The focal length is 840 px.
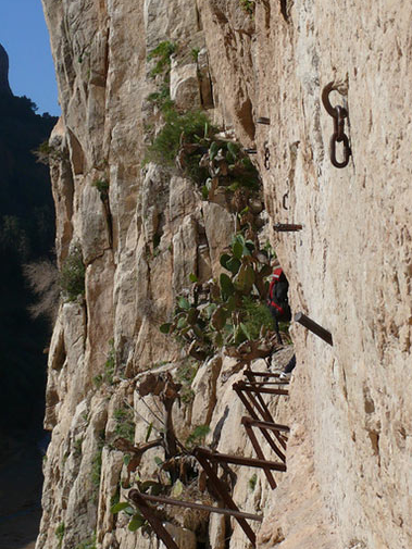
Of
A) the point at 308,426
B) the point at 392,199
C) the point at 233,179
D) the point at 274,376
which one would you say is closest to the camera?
the point at 392,199

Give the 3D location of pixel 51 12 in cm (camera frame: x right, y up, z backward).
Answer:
(-319, 543, -1750)

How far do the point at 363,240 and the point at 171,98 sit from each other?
1139 centimetres

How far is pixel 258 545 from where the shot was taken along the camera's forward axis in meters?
4.44

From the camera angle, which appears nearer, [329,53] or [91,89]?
[329,53]

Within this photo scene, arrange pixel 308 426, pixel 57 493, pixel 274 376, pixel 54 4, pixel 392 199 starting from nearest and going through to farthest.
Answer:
pixel 392 199 < pixel 308 426 < pixel 274 376 < pixel 57 493 < pixel 54 4

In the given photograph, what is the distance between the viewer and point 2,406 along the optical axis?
1427 inches

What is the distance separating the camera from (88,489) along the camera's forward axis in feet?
42.6

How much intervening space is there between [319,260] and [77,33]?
13.4m

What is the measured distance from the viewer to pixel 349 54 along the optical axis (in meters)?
2.58

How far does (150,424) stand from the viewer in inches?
457

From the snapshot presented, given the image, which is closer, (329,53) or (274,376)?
(329,53)

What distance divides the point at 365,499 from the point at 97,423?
10.8 meters

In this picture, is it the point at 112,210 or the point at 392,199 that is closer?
the point at 392,199

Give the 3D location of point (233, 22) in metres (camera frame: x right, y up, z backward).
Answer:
(0.21, 1.93, -6.43)

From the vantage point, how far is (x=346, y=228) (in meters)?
2.88

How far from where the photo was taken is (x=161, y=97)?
1377 centimetres

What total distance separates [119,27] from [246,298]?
626cm

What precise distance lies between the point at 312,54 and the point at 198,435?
7.46 m

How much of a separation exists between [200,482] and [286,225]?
5.03 metres

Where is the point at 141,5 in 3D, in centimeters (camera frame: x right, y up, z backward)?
(-111, 466, -1461)

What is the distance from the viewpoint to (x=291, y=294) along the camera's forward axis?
18.2 feet

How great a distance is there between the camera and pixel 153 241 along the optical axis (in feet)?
44.3
